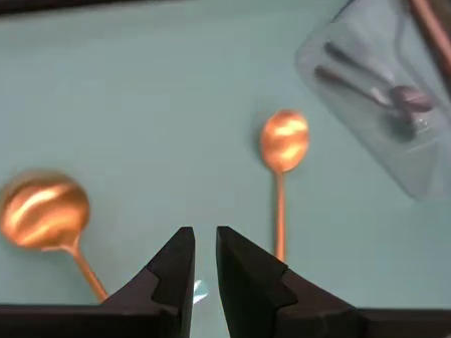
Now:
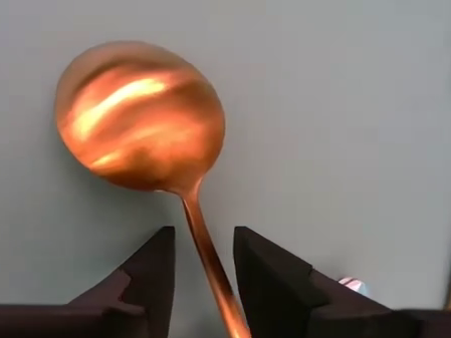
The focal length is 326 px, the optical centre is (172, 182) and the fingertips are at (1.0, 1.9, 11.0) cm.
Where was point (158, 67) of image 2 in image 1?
[48, 187]
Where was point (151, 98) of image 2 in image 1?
[48, 201]
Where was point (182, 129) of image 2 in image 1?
[65, 215]
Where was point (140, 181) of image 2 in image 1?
[46, 247]
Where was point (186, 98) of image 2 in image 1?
[67, 199]
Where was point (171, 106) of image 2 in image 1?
[59, 204]
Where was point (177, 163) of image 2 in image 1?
[63, 233]
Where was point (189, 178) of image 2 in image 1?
[71, 238]
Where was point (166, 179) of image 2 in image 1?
[60, 244]
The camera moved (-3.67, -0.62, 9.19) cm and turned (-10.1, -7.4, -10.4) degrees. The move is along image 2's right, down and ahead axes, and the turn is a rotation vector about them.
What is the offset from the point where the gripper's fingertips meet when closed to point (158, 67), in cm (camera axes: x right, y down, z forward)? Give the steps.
Match in image 1: (48, 187)
Lens distortion: small
Without the rotation = (48, 187) rotated by (10.1, 7.4, 10.4) degrees = (99, 112)
Shift in x = 99 − 158 = -59 px
Pixels from centre = 99 − 172 = -73 px
Depth = (focal length × move right − pixels from centre × move ahead) ÷ shift = (326 × (-3.67) − (-73) × 9.19) ÷ (-59) = (-1196.42 − (-670.87)) ÷ (-59) = -525.55 ÷ (-59) = 8.9 cm
Right of the camera = (x − centre x) × depth ÷ focal length = (158 − 172) × 8.9 ÷ 326 = -0.4 cm
Down from the camera = (y − centre y) × depth ÷ focal length = (67 − 182) × 8.9 ÷ 326 = -3.1 cm
From the fingertips = (right, down, depth) − fingertips = (-0.4, -3.1, 8.9) − (1.0, 1.9, 11.0) = (-1.4, -5.0, -2.1) cm
Would closing now pinch that exact spot? no
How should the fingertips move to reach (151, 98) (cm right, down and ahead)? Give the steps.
Match in image 1: (48, 201)
Lens distortion: small
Without the rotation = (48, 201) rotated by (10.1, 7.4, 10.4) degrees = (97, 126)
Shift in x = 97 − 151 = -54 px
Pixels from centre = 97 − 172 = -75 px
Depth = (focal length × move right − pixels from centre × move ahead) ÷ shift = (326 × (-3.67) − (-75) × 9.19) ÷ (-54) = (-1196.42 − (-689.25)) ÷ (-54) = -507.17 ÷ (-54) = 9.4 cm
Right of the camera = (x − centre x) × depth ÷ focal length = (151 − 172) × 9.4 ÷ 326 = -0.6 cm
Down from the camera = (y − centre y) × depth ÷ focal length = (98 − 182) × 9.4 ÷ 326 = -2.4 cm
From the fingertips = (right, down, depth) − fingertips = (-0.6, -2.4, 9.4) − (1.0, 1.9, 11.0) = (-1.6, -4.3, -1.6) cm
Would closing now pinch that exact spot? no
